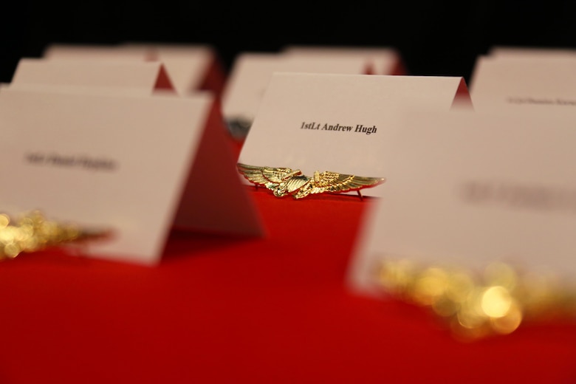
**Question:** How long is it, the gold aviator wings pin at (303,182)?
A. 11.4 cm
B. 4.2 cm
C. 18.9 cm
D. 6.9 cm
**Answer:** D.

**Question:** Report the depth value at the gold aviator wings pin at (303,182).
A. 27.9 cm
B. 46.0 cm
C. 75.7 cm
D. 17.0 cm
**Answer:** B.

